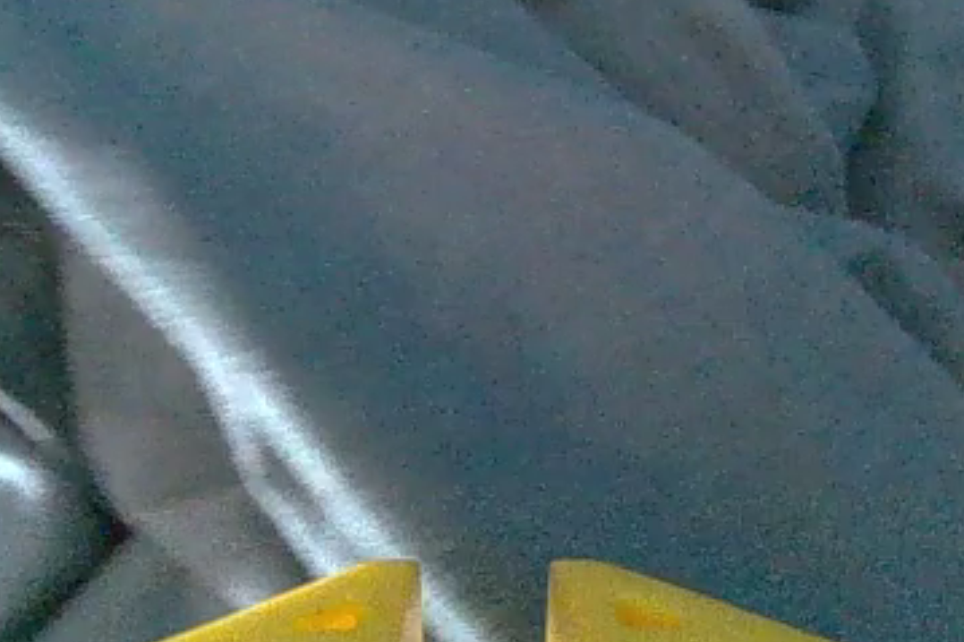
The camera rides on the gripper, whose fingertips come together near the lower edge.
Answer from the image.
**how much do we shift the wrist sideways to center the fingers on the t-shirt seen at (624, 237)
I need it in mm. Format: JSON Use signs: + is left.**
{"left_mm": -16}

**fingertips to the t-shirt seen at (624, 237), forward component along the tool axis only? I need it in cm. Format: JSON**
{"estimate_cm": 3.5}

